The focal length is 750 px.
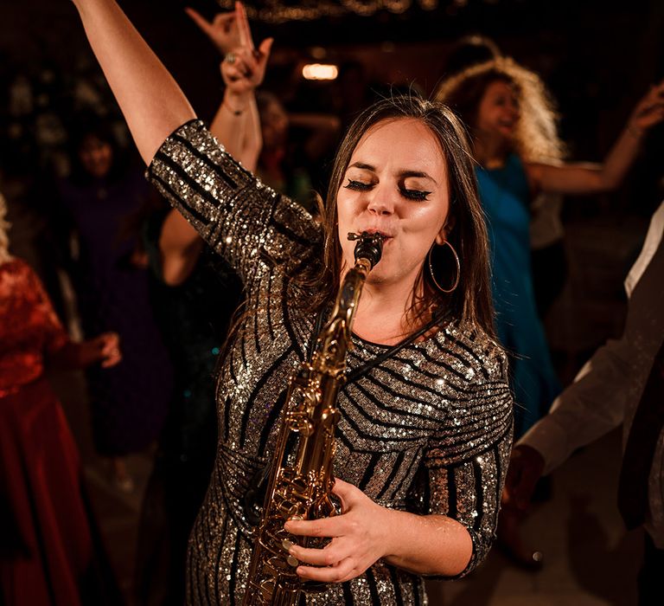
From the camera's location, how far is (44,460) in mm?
2215

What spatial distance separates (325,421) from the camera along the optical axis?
1026mm

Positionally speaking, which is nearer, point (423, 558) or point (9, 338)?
point (423, 558)

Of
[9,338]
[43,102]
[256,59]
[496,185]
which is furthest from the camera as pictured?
[43,102]

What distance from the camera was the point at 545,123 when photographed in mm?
3088

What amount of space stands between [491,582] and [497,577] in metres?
0.04

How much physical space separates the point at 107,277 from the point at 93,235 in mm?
210

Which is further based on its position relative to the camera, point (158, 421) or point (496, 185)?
point (158, 421)

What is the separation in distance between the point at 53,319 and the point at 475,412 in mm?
1594

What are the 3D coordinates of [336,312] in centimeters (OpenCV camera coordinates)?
(1, 1, 101)

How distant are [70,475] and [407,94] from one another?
161 cm

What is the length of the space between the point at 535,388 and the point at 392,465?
1394mm

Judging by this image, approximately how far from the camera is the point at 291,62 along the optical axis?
682cm

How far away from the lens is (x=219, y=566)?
1.24 meters

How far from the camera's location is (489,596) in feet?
9.06

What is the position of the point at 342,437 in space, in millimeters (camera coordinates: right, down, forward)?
(16, 202, 1129)

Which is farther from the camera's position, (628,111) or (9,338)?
(628,111)

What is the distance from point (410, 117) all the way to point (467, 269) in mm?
265

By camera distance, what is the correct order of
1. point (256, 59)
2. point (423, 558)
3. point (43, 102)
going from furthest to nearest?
point (43, 102)
point (256, 59)
point (423, 558)

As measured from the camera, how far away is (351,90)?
173 inches

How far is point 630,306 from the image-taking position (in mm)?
1521

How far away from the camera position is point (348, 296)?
1.00m

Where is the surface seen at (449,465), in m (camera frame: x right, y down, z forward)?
(0.18, 0.24, 1.13)
